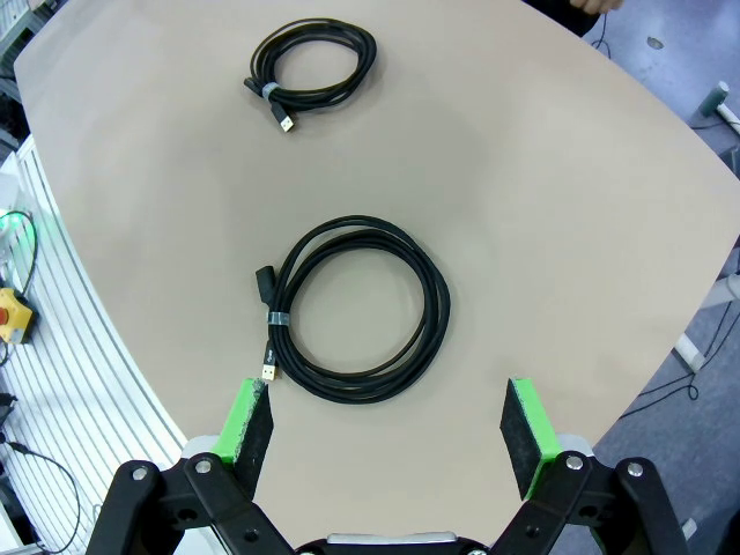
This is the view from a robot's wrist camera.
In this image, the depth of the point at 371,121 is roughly 39.3 centimeters.
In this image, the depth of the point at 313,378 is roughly 34.4 centimeters.
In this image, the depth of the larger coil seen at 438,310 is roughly 34.0 centimeters.
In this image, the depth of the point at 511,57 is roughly 38.5 centimeters.
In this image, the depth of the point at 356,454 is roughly 33.6 centimeters.
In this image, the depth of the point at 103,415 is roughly 54.1 centimeters.
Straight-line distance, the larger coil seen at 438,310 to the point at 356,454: 14.0 centimeters.
